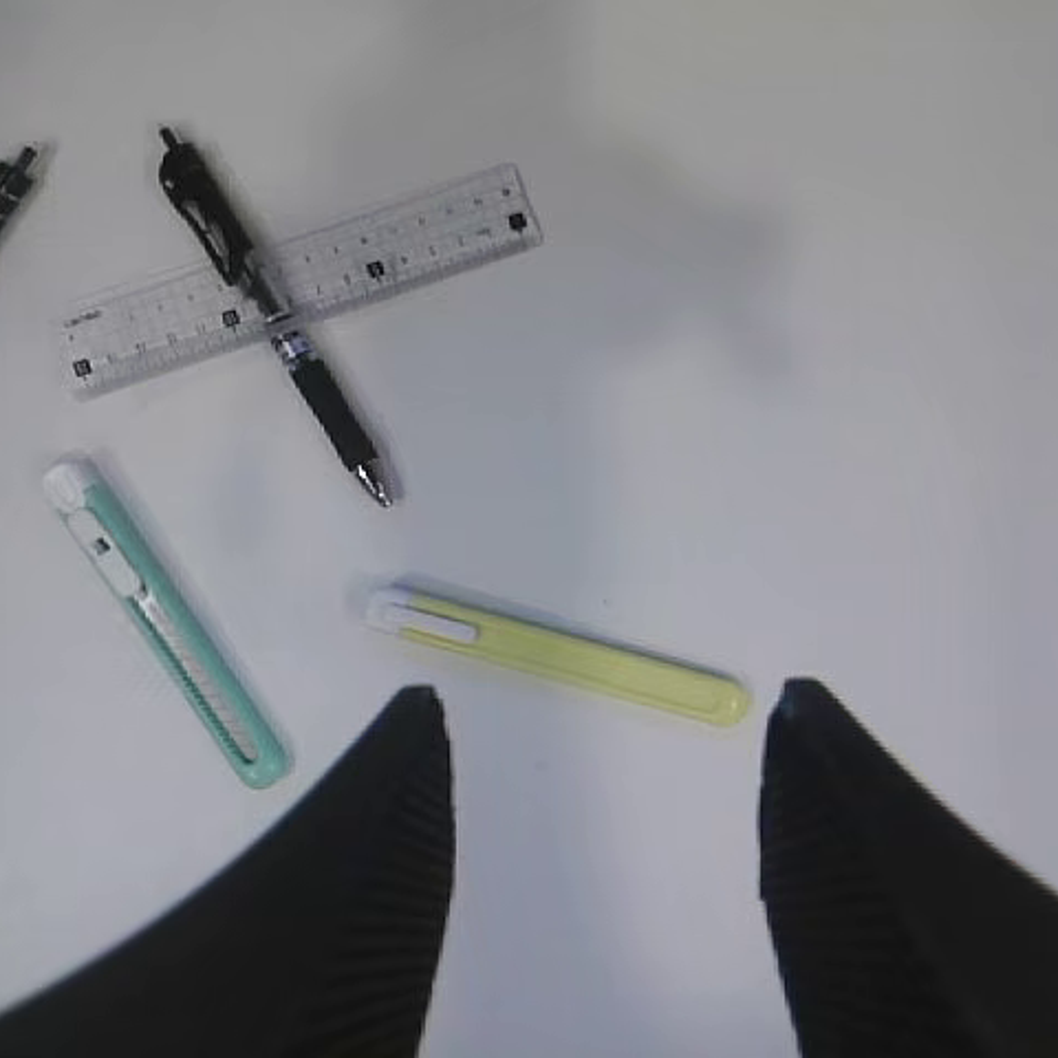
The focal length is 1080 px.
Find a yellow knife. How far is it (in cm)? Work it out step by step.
Location: (558, 655)
Opposite edges: (370, 604), (746, 707)
Size in the image = sqrt((746 - 370)**2 + (707 - 604)**2) = 390 px
Physical size ~ 12.8 cm
Depth = focal length * physical size / size in the image = 1080 * 12.8 / 390 = 35.4 cm
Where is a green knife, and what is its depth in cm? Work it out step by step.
Location: (166, 624)
Opposite edges: (61, 463), (273, 780)
Size in the image = sqrt((273 - 61)**2 + (780 - 463)**2) = 381 px
Physical size ~ 12.7 cm
Depth = focal length * physical size / size in the image = 1080 * 12.7 / 381 = 36.0 cm
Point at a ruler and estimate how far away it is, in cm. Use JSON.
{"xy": [309, 276], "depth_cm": 36.3}
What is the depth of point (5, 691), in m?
0.377
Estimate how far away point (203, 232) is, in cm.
36.2
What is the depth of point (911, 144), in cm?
35.4
